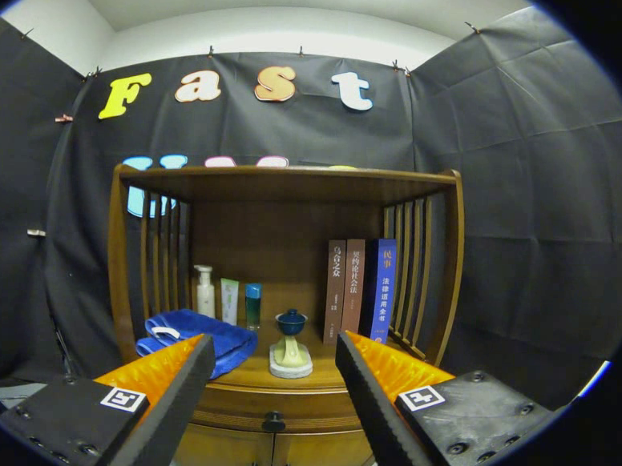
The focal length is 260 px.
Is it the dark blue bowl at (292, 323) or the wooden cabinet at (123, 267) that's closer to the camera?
The wooden cabinet.

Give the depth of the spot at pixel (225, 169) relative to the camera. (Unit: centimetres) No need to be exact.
34 cm.

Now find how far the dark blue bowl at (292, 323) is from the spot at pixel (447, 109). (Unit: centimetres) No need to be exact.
120 cm.

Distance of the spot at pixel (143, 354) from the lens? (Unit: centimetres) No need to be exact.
34 cm.

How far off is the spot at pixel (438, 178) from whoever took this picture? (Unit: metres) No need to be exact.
0.37 m.

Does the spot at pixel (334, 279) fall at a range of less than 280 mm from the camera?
No.

